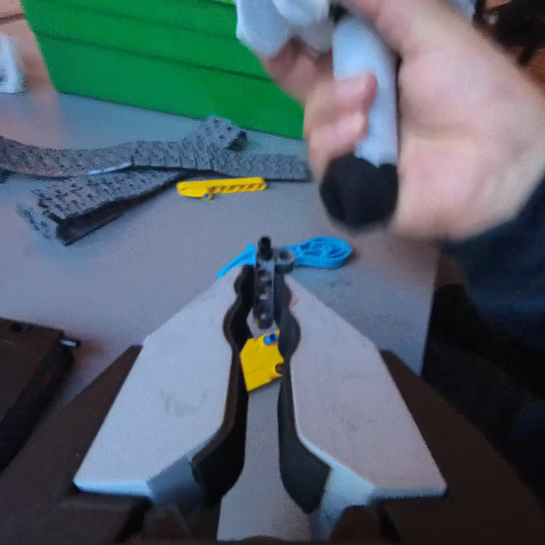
| camera-to-green bin @ (145, 24) distance (inches) | 14 |
| camera-to-dark grey holed beam @ (264, 293) distance (inches) | 5 |
| camera-to-pixel (180, 71) distance (inches) | 14 |
